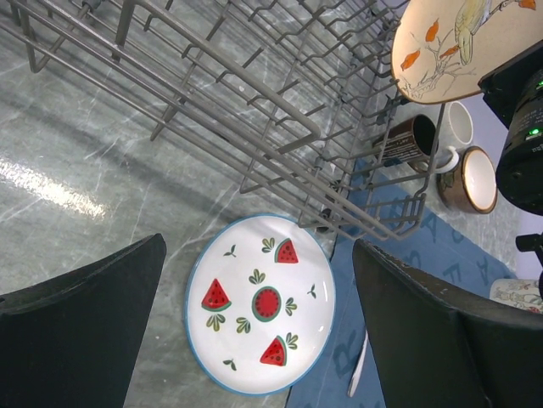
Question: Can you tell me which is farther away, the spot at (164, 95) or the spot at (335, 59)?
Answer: the spot at (335, 59)

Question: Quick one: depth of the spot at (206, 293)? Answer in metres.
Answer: 0.363 meters

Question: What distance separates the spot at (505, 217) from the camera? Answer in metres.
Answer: 0.793 meters

